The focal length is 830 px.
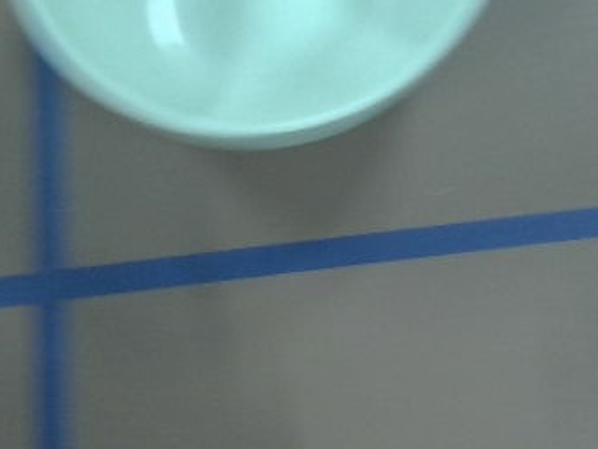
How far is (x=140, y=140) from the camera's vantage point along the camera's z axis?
0.28 m

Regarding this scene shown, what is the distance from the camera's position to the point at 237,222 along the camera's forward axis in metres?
0.27

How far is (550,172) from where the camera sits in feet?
0.88

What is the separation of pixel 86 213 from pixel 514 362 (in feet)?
0.47

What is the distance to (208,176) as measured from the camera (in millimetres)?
274

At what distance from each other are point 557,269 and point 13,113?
0.18m

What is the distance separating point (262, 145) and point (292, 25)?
0.06 meters

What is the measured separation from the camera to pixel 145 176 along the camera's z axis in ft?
0.90

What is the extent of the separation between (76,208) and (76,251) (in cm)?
1.4

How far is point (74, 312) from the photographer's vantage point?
265 millimetres

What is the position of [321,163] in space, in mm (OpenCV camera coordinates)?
(7, -20, 273)

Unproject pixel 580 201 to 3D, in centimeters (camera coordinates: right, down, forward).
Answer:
(9.1, -0.8, 26.5)

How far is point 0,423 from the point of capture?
0.26 metres

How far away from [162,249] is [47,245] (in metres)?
0.04

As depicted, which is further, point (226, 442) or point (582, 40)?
point (582, 40)

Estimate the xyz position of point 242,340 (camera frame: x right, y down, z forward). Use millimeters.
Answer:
(-18, 36, 259)

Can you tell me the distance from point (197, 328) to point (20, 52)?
0.11m

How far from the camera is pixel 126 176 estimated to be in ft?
0.90

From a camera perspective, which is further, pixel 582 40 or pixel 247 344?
pixel 582 40

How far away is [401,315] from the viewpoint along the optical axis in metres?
0.26
